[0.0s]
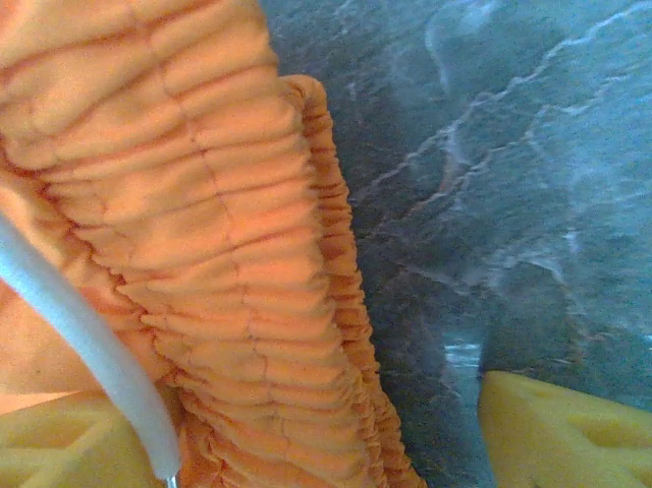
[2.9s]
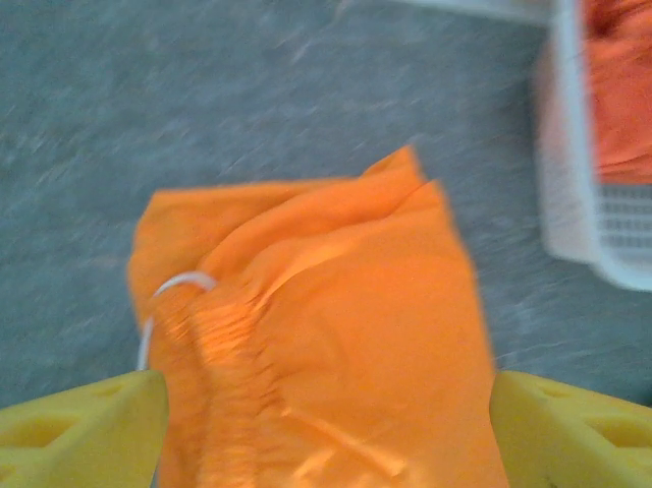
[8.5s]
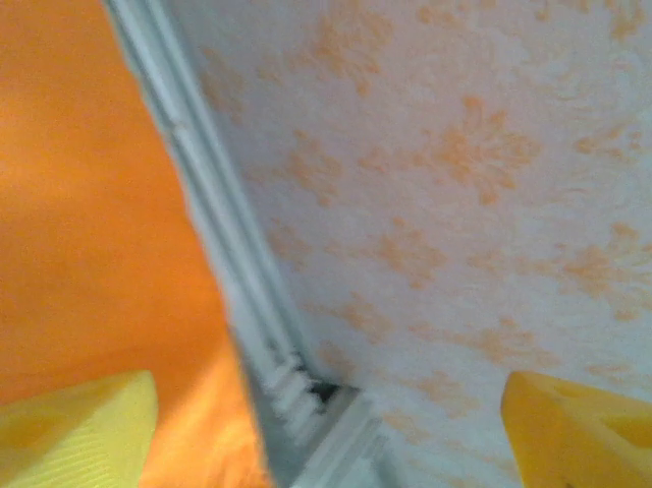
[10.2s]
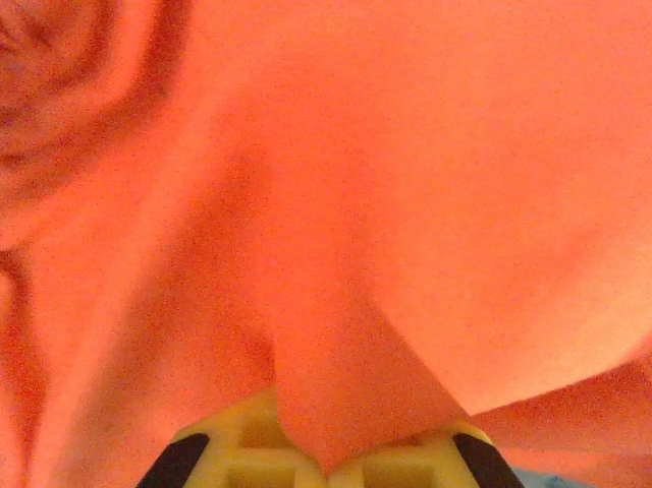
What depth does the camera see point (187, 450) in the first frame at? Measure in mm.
83 millimetres.
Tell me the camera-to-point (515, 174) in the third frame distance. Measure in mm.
194 millimetres or so.
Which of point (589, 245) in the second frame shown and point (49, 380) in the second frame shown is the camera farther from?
Looks like point (49, 380) in the second frame shown.
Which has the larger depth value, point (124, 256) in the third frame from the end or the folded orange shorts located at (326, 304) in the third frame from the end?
My answer is point (124, 256) in the third frame from the end.
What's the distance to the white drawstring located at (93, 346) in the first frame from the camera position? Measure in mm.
66 millimetres from the camera.
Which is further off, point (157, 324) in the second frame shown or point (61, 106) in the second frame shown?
The farther one is point (61, 106) in the second frame shown.
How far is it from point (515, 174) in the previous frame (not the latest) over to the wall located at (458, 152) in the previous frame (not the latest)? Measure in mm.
approx 30 millimetres
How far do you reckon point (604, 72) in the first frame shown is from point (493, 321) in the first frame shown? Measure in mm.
roughly 54 millimetres
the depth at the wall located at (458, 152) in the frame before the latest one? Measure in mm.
Looks like 207 millimetres.
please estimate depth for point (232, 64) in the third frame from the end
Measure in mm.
Roughly 377 millimetres from the viewpoint.
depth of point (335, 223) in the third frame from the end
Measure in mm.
Around 314 millimetres.
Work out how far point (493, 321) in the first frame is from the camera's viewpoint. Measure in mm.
Somewhere near 91 millimetres.
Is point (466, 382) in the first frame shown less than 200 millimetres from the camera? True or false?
True
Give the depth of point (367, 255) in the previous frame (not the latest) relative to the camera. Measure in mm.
It's roughly 293 millimetres from the lens.
